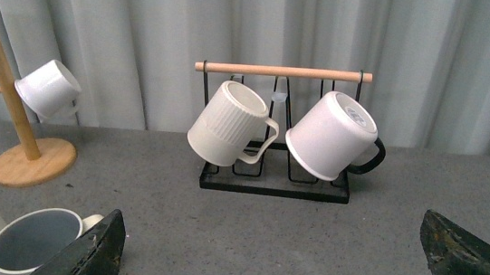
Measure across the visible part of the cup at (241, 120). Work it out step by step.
True size: about 11.5 cm
Opposite edges: (211, 163), (259, 97)
Apparent size = sqrt((259 - 211)^2 + (163 - 97)^2) = 82 px
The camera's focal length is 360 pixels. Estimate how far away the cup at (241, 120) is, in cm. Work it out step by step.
Distance from the camera = focal length * true size / apparent size = 360 * 11.5 / 82 = 50.5 cm
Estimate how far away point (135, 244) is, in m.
0.462
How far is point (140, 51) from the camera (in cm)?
64.1
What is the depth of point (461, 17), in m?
0.562
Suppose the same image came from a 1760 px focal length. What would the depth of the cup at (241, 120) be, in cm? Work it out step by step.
Distance from the camera = focal length * true size / apparent size = 1760 * 11.5 / 82 = 246.8 cm
